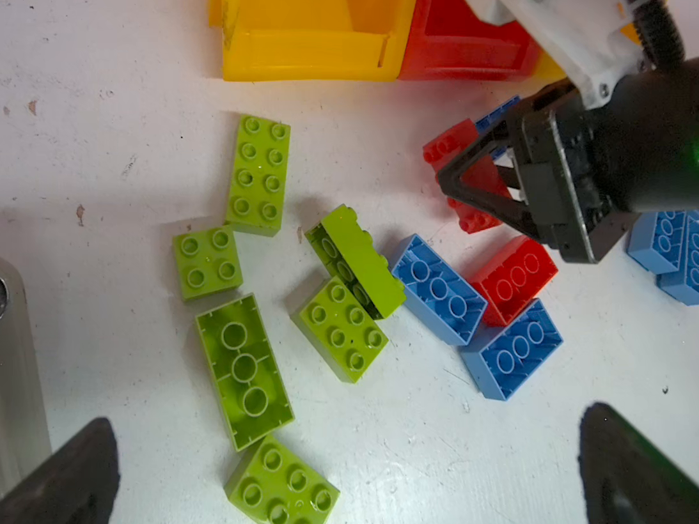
Reading the picture as a north-up map, is the lime green lego at (277, 490) further south than the lime green brick at (259, 168)? yes
A caption banner slides in from one edge of the photo. From which edge, bottom or top, must it come to cover the lime green lego at (277, 490) before the lime green brick at (259, 168)? bottom
